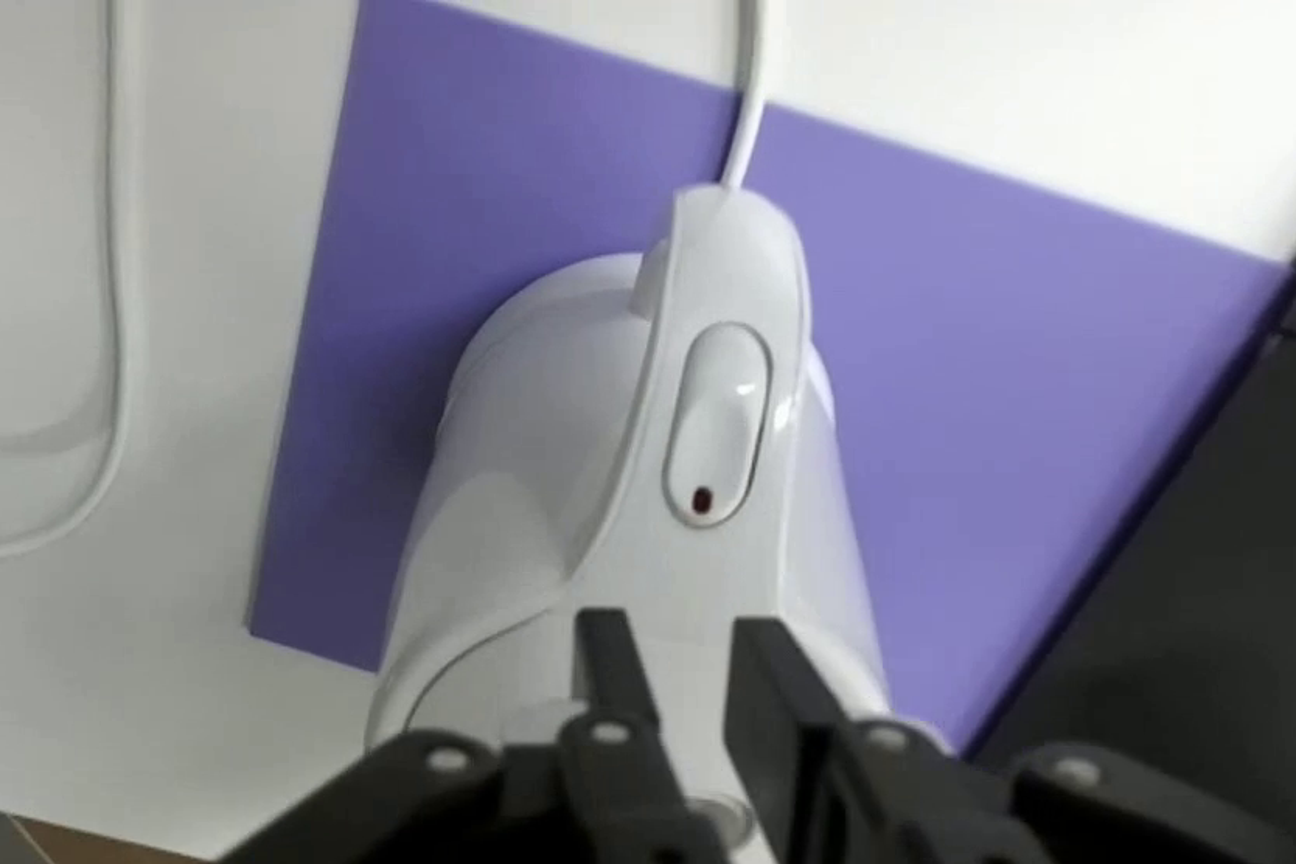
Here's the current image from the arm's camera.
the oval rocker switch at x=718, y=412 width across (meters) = 0.017
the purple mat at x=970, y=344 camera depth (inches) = 14.6
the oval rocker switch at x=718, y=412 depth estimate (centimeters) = 21.7
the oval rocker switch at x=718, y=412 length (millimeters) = 39
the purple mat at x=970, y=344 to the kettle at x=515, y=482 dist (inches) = 7.4
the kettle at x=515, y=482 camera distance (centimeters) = 27.4
